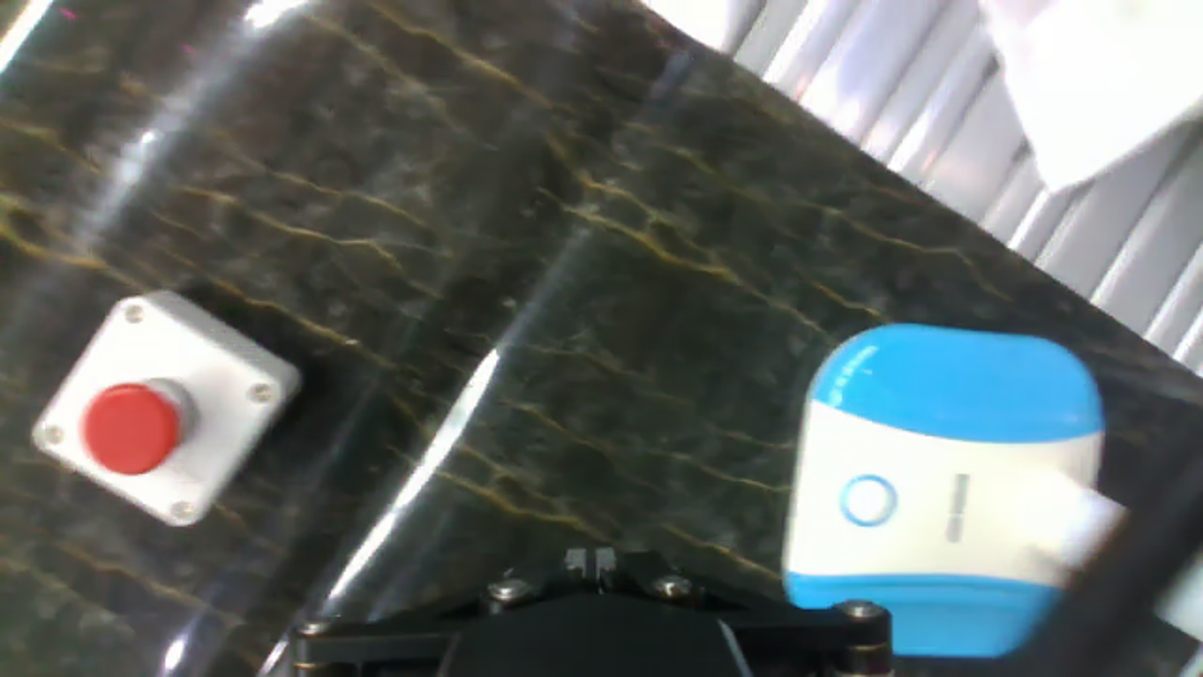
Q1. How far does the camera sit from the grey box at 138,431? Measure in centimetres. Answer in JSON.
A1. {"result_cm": 31.4}

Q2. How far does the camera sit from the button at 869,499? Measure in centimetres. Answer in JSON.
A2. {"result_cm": 42.3}

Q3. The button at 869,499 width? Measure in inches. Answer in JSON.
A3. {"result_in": 1.1}

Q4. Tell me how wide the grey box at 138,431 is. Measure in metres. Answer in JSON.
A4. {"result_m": 0.073}

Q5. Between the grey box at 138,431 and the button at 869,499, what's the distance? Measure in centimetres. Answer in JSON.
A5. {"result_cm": 32.5}

